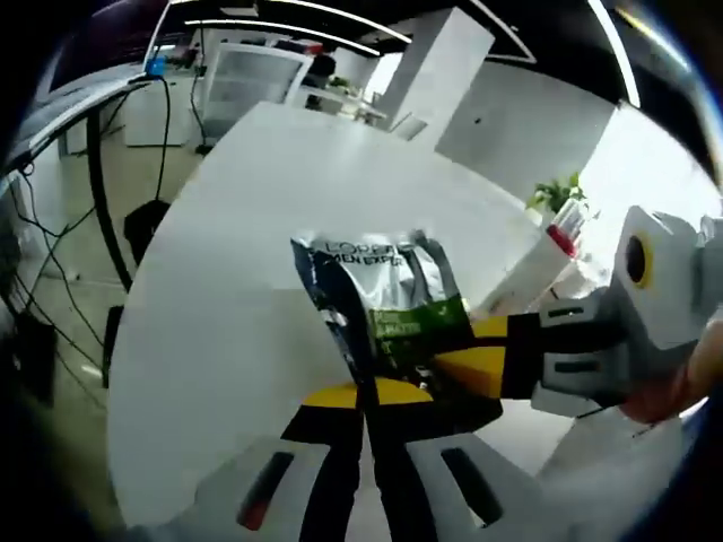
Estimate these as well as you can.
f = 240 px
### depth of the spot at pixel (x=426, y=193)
47.8 centimetres.

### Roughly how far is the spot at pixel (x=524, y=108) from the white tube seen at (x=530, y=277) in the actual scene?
343.6 centimetres.

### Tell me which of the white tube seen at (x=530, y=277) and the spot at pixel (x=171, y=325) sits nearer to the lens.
The spot at pixel (x=171, y=325).

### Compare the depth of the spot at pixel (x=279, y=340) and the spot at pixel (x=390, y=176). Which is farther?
The spot at pixel (x=390, y=176).

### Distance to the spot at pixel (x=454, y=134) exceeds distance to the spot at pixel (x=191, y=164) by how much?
163.6 centimetres.

